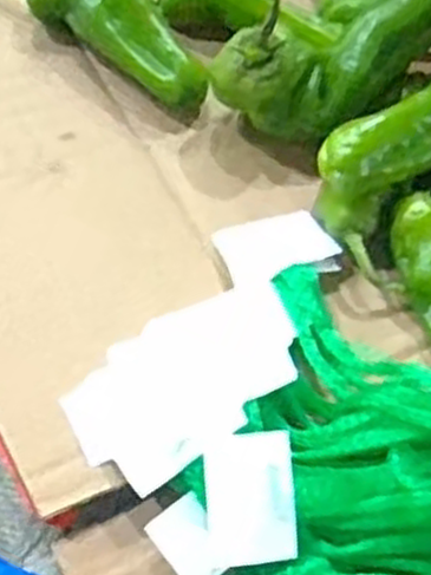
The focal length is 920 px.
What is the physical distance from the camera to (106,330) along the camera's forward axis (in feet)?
1.560

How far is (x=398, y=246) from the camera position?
506 millimetres

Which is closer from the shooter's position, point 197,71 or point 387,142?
point 387,142

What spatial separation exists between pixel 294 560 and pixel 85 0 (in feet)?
1.102

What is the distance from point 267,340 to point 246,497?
0.080 metres

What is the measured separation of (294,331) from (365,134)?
108 mm

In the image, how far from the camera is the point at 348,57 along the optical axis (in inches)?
20.61

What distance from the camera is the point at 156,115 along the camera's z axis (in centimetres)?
55.6

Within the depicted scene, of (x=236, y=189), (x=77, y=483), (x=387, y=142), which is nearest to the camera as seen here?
(x=77, y=483)

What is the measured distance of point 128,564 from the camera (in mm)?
431

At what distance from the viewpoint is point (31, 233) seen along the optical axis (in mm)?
504

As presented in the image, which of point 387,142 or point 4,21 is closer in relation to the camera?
point 387,142

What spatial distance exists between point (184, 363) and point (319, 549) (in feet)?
0.359

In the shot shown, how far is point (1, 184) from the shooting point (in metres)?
0.517

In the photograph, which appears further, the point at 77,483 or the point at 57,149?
the point at 57,149

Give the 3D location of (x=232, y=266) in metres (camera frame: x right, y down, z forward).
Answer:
(0.009, -0.011, 0.499)

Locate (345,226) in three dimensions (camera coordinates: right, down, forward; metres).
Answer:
(0.069, -0.032, 0.499)

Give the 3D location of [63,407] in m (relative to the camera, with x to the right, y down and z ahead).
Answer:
(-0.075, 0.059, 0.446)

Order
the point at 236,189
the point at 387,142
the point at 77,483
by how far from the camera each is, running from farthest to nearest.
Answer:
1. the point at 236,189
2. the point at 387,142
3. the point at 77,483

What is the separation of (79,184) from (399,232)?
180mm

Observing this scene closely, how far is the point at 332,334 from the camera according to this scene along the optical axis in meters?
0.475

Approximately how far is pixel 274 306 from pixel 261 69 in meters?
0.129

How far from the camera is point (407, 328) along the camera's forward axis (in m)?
0.509
